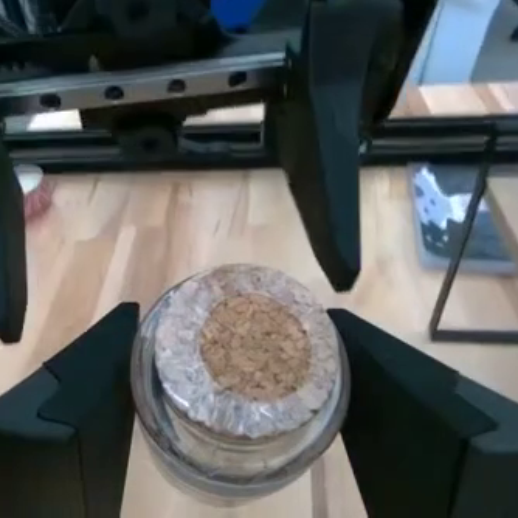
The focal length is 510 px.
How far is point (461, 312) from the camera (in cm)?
40.6
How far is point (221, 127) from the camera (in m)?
0.613
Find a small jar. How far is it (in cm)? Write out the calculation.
Location: (239, 362)
Opposite edges: (197, 274), (282, 486)
Span in the image = sqrt((282 - 197)**2 + (486 - 274)**2) = 228 px
Real span ~ 3.8 cm
Depth = focal length * real span / span in the image = 510 * 3.8 / 228 = 8.5 cm
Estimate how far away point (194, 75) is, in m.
0.156
